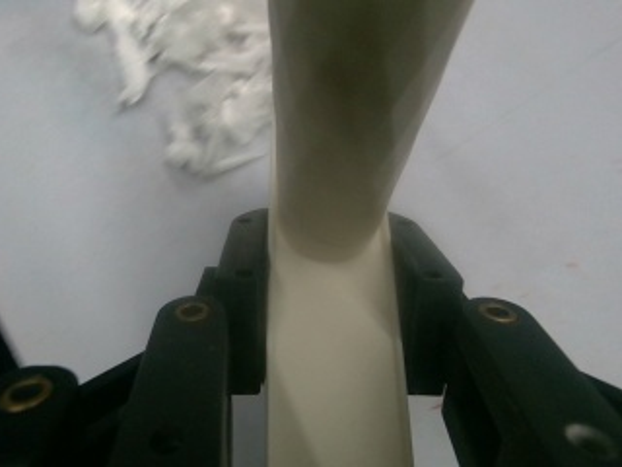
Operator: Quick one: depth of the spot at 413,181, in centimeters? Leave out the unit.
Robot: 22.5
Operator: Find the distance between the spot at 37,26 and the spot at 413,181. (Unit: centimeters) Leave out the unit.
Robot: 21.6
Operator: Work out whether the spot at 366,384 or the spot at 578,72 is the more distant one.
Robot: spot at 578,72
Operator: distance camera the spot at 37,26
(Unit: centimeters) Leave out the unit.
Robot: 21.6
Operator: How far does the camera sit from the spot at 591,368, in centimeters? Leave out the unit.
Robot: 20.5
